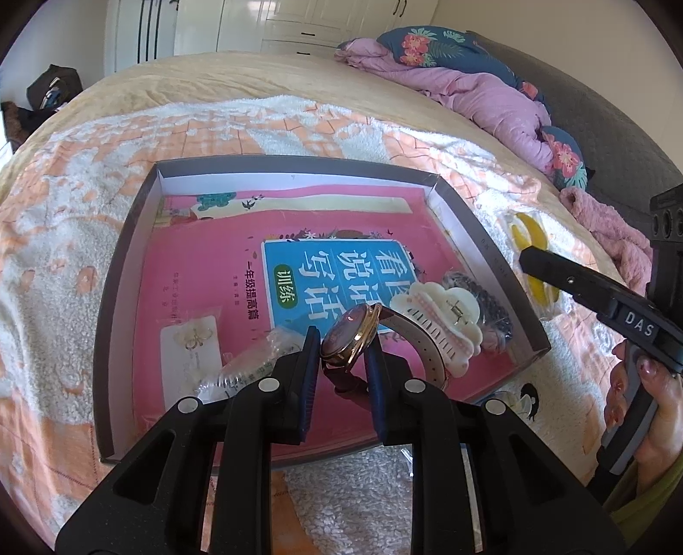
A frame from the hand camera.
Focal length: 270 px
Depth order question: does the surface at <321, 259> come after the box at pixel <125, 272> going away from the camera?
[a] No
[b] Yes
[b]
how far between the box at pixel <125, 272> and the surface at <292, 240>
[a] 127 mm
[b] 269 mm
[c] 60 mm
[a]
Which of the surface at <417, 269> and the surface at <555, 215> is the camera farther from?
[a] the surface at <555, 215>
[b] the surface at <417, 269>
[a]
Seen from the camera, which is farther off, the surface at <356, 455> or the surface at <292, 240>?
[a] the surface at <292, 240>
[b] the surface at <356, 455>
[a]
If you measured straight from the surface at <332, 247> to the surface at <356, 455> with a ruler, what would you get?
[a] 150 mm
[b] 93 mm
[a]
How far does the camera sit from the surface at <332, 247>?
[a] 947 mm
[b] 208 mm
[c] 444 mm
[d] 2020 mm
[b]
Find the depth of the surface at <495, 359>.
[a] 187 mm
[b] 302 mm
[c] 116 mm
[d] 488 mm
[a]
